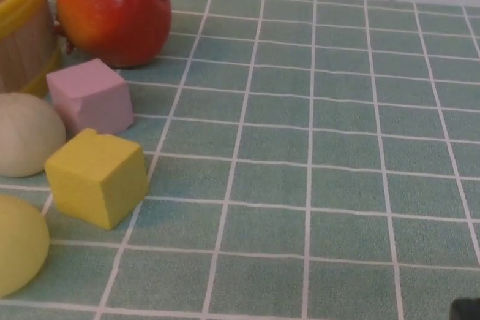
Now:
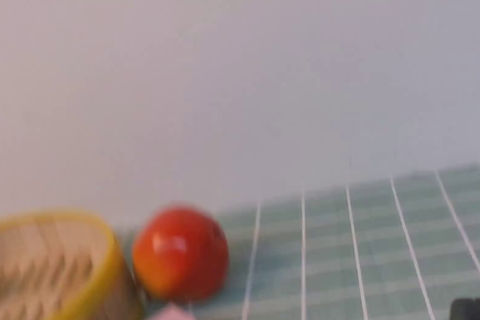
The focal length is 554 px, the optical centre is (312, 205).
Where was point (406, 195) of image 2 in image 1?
[377, 17]
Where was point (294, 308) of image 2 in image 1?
[236, 94]
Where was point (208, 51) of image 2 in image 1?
out of view
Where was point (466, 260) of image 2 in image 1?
[426, 92]
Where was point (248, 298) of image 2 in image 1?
[186, 72]
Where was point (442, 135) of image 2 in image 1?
out of view
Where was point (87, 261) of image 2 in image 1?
out of view
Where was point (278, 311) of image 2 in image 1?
[217, 97]
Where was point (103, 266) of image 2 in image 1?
out of view
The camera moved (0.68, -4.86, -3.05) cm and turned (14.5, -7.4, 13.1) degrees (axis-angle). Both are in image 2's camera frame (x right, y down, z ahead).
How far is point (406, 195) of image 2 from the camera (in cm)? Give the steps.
Same point in image 1: (377, 17)
Lens distortion: small
With the camera's turn undone = (377, 17) rotated by (-14.5, 7.4, -13.1) degrees = (418, 144)
Parallax in y = 144 - 195 = -51 px
Pixels from centre = 144 - 205 = -61 px
Depth = (focal length * move down - pixels from centre * move ahead) / parallax = (554 * (-4.86) - (-61) * (-3.05)) / (-51) = (-2692.44 - 186.05) / (-51) = -2878.49 / (-51) = 56.4 cm
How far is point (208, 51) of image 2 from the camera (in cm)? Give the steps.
Same point in image 1: out of view, so can't triangulate
Depth by eye: about 54.0 cm
